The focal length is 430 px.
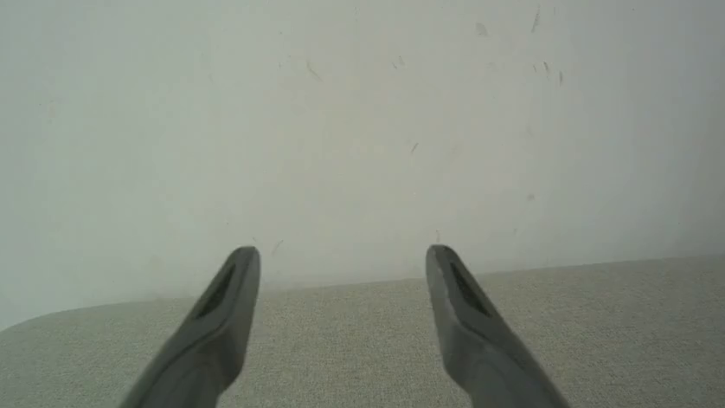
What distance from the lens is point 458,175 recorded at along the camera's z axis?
556 millimetres

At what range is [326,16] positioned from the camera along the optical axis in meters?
0.464

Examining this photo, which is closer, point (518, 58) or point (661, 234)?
point (518, 58)

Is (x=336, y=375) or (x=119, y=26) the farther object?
(x=119, y=26)

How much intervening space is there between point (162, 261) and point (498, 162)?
0.482 meters

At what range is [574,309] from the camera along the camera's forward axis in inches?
14.43

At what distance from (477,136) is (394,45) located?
0.154 meters

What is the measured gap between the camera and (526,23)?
47.6 centimetres

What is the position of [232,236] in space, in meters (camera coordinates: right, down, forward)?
(-0.179, 0.044, 0.583)

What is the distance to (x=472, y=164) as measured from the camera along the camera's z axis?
0.548 meters

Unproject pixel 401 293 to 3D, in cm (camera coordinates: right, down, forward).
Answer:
(3.9, 9.1, 43.3)

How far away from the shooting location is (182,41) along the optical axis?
470mm

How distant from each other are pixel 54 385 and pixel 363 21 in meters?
0.465

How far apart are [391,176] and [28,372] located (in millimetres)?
434

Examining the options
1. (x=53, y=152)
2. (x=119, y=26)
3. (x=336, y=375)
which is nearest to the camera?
(x=336, y=375)

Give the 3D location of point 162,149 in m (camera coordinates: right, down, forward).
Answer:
(-0.250, -0.068, 0.524)

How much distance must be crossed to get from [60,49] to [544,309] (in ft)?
1.900

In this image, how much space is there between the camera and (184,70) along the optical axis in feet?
1.587

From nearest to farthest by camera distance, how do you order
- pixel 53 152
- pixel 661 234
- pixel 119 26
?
pixel 119 26 → pixel 53 152 → pixel 661 234

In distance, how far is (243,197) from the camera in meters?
0.558

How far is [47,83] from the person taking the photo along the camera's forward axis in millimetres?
483

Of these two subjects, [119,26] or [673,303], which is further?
[119,26]

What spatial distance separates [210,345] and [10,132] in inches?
23.70
